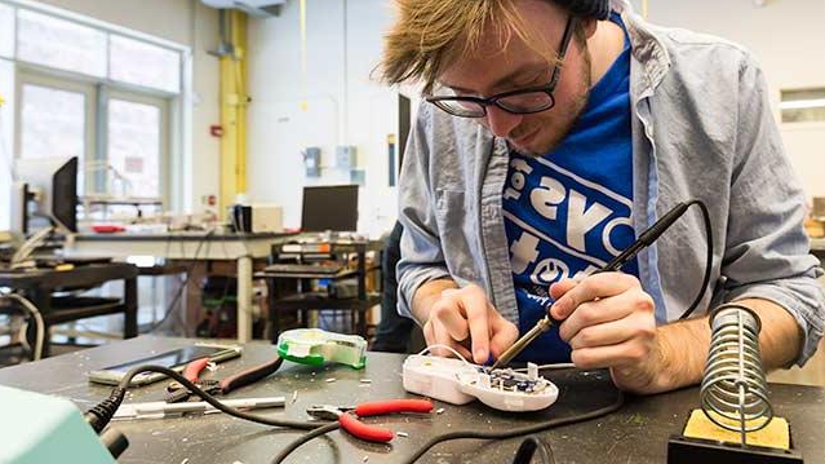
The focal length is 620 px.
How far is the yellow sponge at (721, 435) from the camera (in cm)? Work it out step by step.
Edges: (684, 424), (790, 435)
Real size across the line of sight ~ 6.8 cm
Size in the image = sqrt((790 - 684)**2 + (435 - 424)**2) = 107 px
Depth = focal length * real size / size in the image = 620 * 6.8 / 107 = 39.4 cm
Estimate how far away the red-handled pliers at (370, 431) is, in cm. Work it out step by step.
Edges: (311, 416), (434, 403)
Real size across the line of sight ~ 11.7 cm
Size in the image = sqrt((434 - 311)**2 + (416 - 403)**2) = 124 px
Depth = focal length * real size / size in the image = 620 * 11.7 / 124 = 58.5 cm
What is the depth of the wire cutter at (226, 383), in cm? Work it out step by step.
Edges: (167, 386), (279, 369)
Real size across the line of sight ~ 12.5 cm
Size in the image = sqrt((279 - 167)**2 + (386 - 369)**2) = 113 px
Depth = focal length * real size / size in the image = 620 * 12.5 / 113 = 68.6 cm
